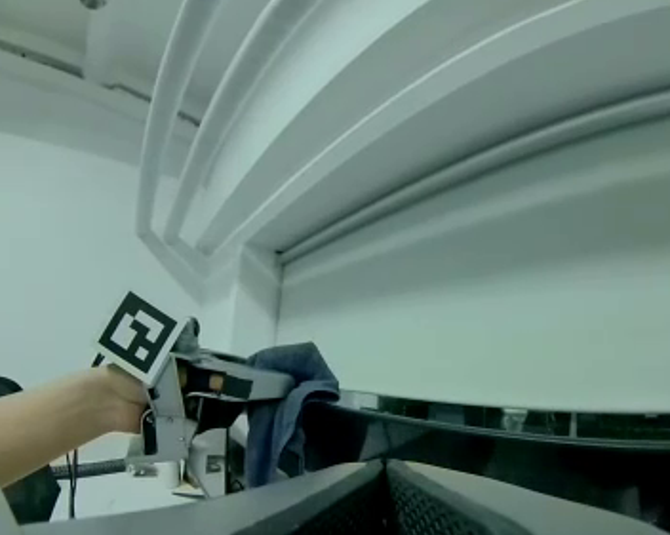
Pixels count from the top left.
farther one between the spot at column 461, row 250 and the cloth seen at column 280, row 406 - The spot at column 461, row 250
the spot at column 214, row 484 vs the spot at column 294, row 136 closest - The spot at column 214, row 484
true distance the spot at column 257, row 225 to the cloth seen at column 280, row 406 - 107.9 cm
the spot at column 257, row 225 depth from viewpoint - 126.9 cm
